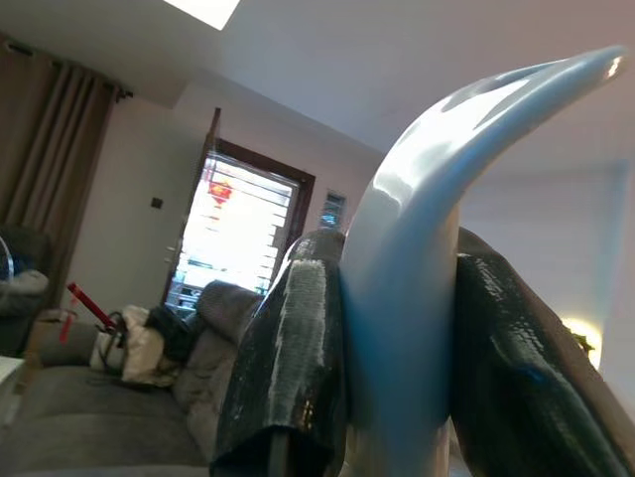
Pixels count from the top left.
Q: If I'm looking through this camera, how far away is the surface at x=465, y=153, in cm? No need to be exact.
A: That's 6 centimeters.
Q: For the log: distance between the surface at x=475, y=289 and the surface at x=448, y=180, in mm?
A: 19 millimeters
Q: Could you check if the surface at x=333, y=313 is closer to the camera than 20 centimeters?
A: Yes.
